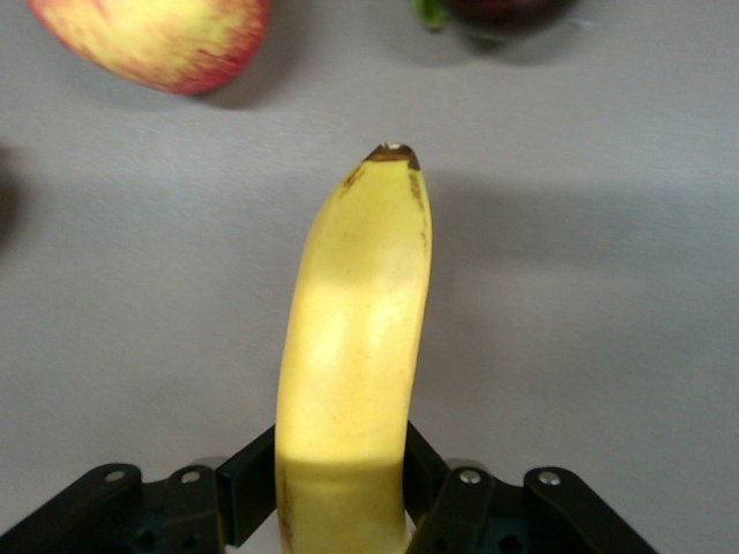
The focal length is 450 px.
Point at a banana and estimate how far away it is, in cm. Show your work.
Location: (348, 369)
Endpoints: (285, 344), (417, 354)
Apparent size = sqrt((417 - 285)^2 + (354 - 344)^2) = 132 px
True size: about 3.4 cm
Depth = focal length * true size / apparent size = 450 * 3.4 / 132 = 11.6 cm
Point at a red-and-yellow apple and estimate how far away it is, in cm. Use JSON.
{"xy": [180, 46], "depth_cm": 13.3}
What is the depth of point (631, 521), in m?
0.207
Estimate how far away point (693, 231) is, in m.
0.181
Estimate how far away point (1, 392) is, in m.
0.219
